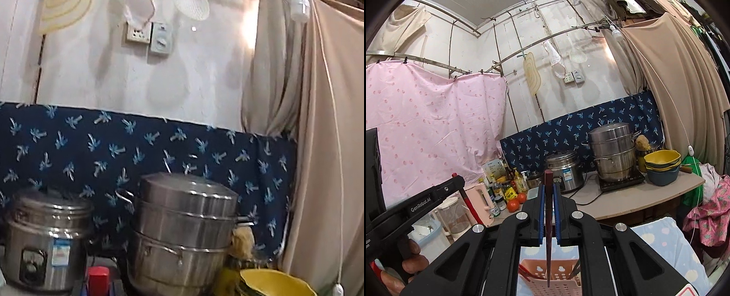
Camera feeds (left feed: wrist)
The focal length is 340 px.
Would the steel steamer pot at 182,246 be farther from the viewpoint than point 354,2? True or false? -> false
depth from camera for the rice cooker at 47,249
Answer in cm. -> 78.0 centimeters
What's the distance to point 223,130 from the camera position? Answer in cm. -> 123.5 centimeters
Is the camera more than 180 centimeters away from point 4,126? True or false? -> false
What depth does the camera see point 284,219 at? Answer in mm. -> 1210 millimeters
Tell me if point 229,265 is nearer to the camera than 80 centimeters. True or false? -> false
